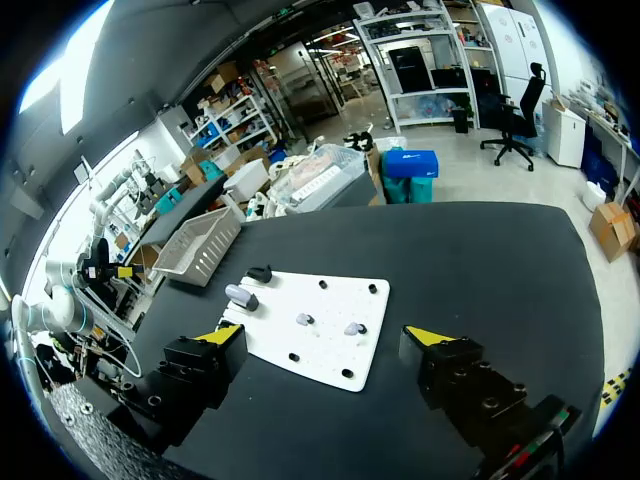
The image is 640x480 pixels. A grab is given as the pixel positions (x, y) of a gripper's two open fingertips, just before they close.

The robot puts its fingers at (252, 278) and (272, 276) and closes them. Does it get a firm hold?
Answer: No

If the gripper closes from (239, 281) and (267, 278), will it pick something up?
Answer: No

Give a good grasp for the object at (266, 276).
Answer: [[248, 278], [277, 275]]

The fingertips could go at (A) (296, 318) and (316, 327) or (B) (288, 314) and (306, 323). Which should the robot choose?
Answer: A

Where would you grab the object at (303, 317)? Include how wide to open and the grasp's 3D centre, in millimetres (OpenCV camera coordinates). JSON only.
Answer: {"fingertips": [[302, 334], [310, 311]], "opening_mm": 37, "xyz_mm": [-25, 103, 292]}

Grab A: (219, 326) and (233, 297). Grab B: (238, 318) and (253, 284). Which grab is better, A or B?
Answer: B

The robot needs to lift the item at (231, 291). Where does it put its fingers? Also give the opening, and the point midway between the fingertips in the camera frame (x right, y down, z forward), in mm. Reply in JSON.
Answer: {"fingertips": [[238, 312], [251, 290]], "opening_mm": 48, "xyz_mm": [-142, 90, 352]}

